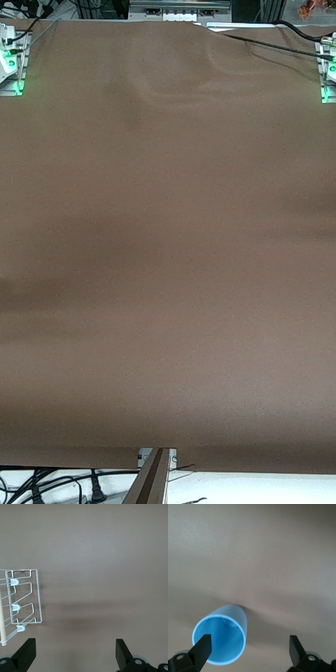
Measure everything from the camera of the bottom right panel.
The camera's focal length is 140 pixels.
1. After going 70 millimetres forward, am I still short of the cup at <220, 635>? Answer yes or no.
yes
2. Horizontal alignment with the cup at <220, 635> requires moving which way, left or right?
left
